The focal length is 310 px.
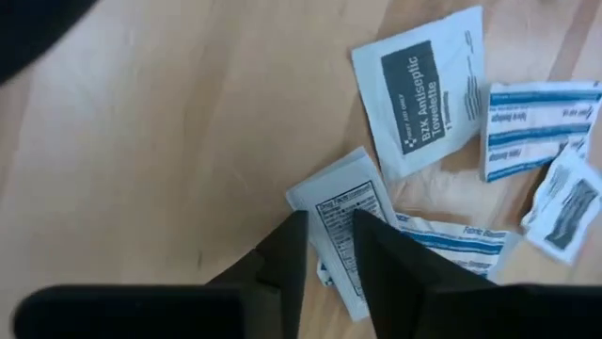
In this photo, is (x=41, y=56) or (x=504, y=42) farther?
(x=504, y=42)

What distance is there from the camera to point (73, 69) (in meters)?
0.077

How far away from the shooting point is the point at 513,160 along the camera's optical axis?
130mm

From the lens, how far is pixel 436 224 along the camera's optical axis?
0.128m

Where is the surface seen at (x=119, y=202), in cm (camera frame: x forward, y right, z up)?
(8.7, -5.3, -0.9)

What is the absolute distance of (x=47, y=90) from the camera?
0.076 m

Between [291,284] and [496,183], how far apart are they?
11.2 centimetres

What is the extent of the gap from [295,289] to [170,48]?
7.3cm

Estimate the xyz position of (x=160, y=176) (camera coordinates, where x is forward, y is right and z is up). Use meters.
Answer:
(0.089, -0.042, -0.001)

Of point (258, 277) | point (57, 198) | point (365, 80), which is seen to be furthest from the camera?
point (365, 80)

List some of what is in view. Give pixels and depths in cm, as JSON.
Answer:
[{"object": "printed packet", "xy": [340, 216], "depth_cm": 11.0}]

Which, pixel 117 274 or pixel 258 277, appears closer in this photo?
pixel 258 277

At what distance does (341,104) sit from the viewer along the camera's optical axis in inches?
4.05

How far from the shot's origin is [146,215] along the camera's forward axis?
90 millimetres

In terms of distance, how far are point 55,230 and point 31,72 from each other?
42 mm

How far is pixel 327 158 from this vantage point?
10.6 centimetres

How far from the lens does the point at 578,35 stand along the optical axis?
5.20 inches

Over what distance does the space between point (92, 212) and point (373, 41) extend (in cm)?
10.1
